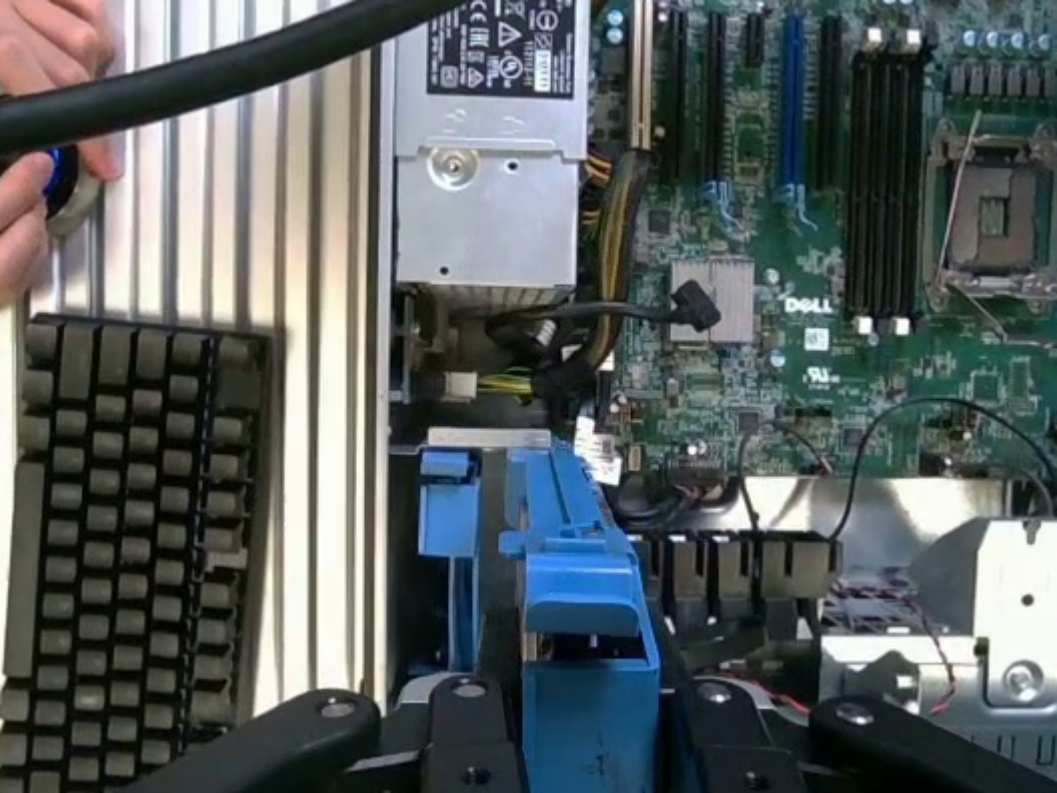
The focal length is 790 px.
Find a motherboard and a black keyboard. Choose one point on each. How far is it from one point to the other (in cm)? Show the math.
Motherboard: at (903, 121), depth: about 42.3 cm
Black keyboard: at (139, 527), depth: about 41.4 cm
Gap across the image: about 46.4 cm
Depth gap = 42.3 - 41.4 = 0.9 cm
Straight-line distance = sqrt(gap across the image^2 + depth gap^2) = sqrt(46.4^2 + 0.9^2) = 46.4 cm
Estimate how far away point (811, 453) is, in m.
0.435
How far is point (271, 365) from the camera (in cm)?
43.4
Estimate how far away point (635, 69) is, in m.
0.406
